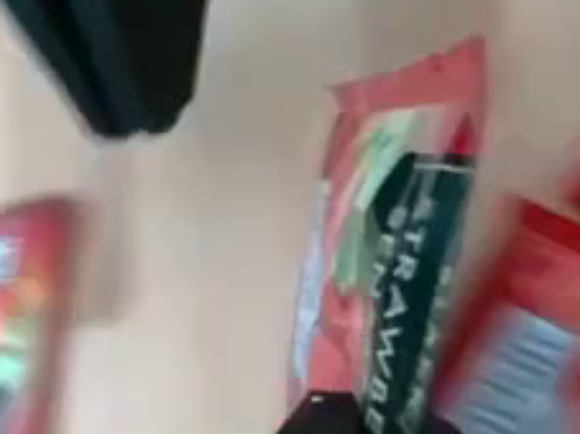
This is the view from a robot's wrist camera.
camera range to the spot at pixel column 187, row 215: 180 millimetres
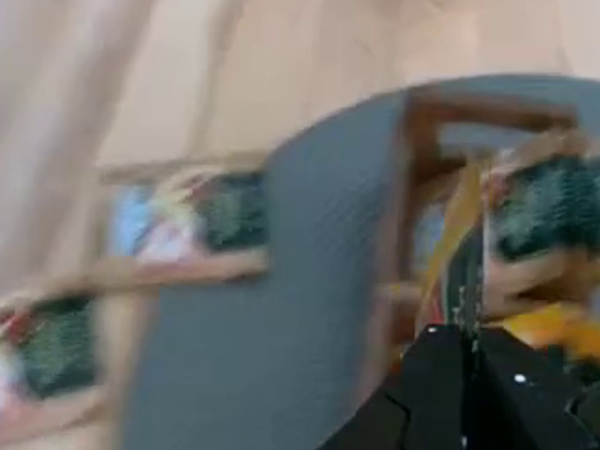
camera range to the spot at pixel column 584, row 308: 182 millimetres
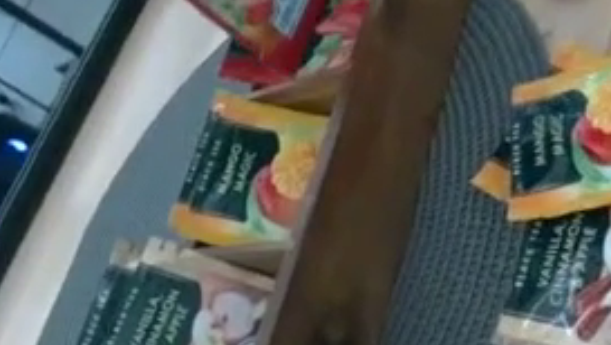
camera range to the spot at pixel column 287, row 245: 270 millimetres
